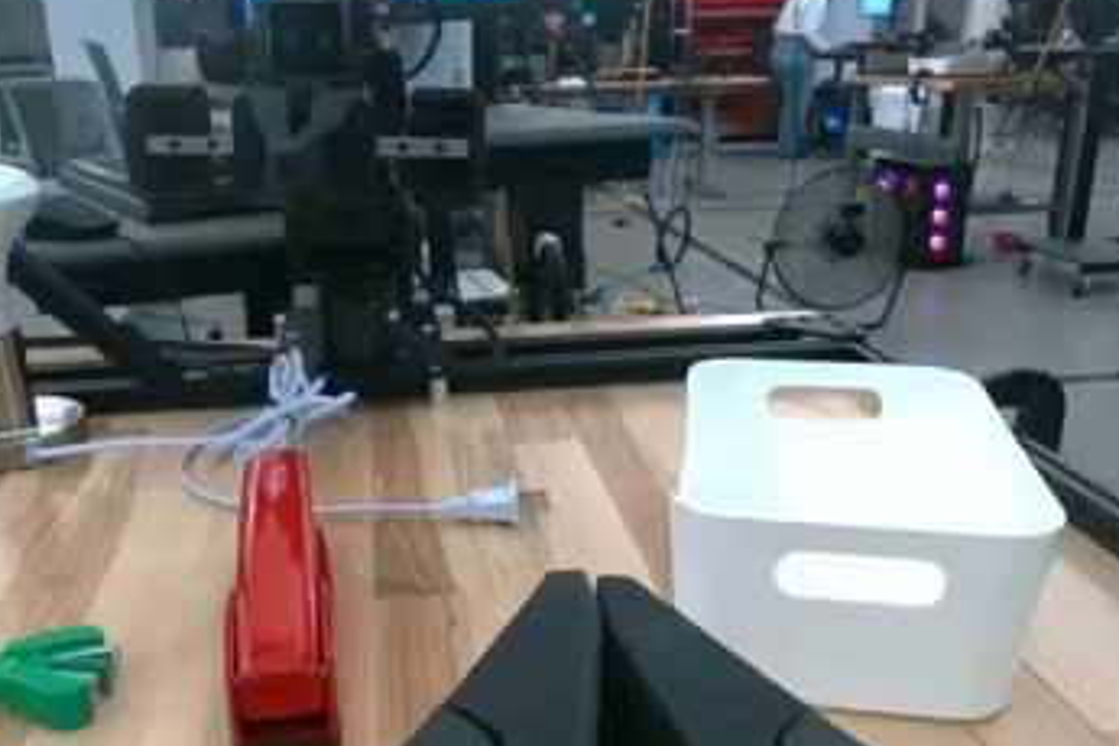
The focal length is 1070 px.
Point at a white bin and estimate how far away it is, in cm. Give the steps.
Pixel: (864, 527)
Edges: (672, 516), (1053, 554)
Size in pixels = sqrt((1053 - 672)^2 + (554 - 516)^2) = 383 px
Physical size: about 13.1 cm
Distance = focal length * physical size / size in pixels = 1070 * 13.1 / 383 = 36.6 cm
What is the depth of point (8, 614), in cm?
48.1
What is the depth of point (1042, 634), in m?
0.449
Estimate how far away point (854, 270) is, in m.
4.324
